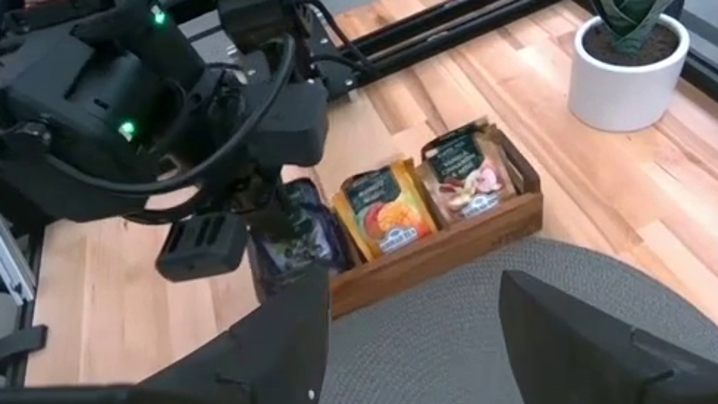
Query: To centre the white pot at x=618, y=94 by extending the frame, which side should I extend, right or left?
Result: Right.
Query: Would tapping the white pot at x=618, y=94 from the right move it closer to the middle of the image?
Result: Yes.
